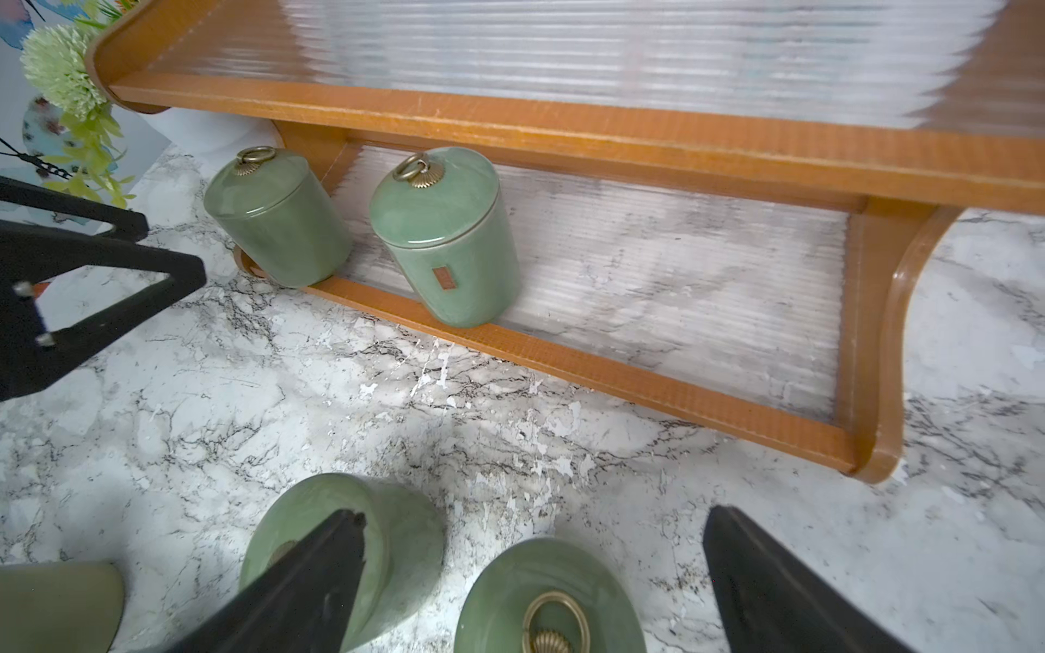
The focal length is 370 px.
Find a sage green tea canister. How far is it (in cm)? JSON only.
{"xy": [437, 207], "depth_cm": 19.9}
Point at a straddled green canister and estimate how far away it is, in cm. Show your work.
Pixel: (266, 200)
Opposite edges: (244, 251), (318, 182)
Size in pixels = sqrt((318 - 244)**2 + (251 - 182)**2) = 101 px
True size ~ 7.2 cm
Depth = focal length * true size / size in pixels = 370 * 7.2 / 101 = 26.4 cm
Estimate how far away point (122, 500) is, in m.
0.290
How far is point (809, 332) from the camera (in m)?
0.242
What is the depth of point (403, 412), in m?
0.275
